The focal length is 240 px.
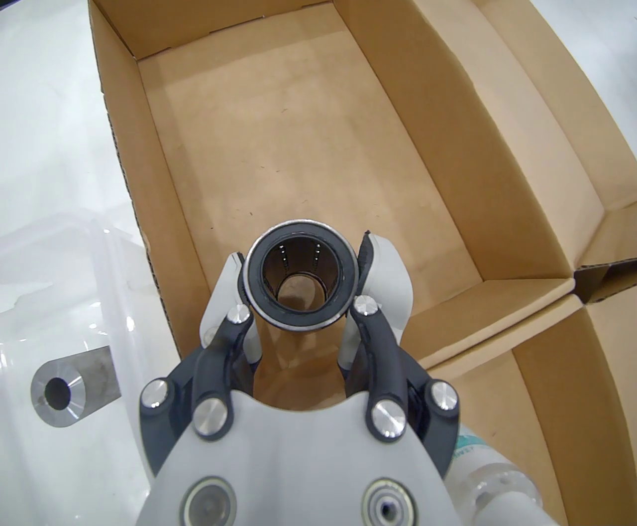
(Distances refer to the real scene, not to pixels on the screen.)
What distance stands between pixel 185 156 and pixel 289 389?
19.5 centimetres

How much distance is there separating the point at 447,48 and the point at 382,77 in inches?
2.72

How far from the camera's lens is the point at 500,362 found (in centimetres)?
17.4

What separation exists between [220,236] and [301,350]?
0.106 m

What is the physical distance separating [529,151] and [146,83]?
306 millimetres

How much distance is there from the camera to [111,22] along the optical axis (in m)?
0.170

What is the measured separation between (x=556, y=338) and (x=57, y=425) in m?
0.303

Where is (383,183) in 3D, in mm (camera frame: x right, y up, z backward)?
(62, 60, -194)

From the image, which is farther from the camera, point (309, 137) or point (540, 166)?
point (309, 137)

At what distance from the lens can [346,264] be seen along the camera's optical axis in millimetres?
108

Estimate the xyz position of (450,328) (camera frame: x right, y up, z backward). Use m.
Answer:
(0.079, -0.041, -0.129)

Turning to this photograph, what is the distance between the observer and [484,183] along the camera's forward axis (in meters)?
0.152

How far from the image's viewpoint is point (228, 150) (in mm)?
197

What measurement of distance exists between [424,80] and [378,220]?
0.107 meters

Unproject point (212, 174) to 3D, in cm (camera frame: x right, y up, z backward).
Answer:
(-7.9, 6.7, -19.3)

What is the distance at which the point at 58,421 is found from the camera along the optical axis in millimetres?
121

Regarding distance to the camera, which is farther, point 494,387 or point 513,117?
point 494,387

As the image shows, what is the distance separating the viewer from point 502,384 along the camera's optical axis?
0.563 feet

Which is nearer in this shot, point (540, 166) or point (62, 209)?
point (540, 166)

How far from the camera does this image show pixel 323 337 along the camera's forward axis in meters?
0.175

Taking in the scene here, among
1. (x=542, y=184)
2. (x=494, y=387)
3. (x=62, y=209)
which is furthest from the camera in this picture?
(x=62, y=209)

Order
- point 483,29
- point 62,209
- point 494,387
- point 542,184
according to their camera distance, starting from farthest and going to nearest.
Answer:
point 483,29 > point 62,209 > point 494,387 > point 542,184

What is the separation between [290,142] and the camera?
0.651 ft
